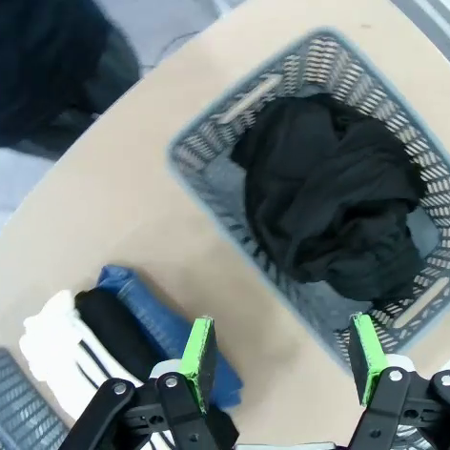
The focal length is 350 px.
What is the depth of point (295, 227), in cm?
29.5
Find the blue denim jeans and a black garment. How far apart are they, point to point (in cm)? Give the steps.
Blue denim jeans: at (166, 328), depth: about 36.6 cm
Black garment: at (334, 183), depth: about 29.9 cm
Offset across the image: about 23.3 cm
Depth offset = 36.6 - 29.9 = 6.7 cm
Distance = sqrt(offset across the image^2 + depth offset^2) = sqrt(23.3^2 + 6.7^2) = 24.2 cm
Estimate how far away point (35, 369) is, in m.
0.332
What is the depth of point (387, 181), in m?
0.301
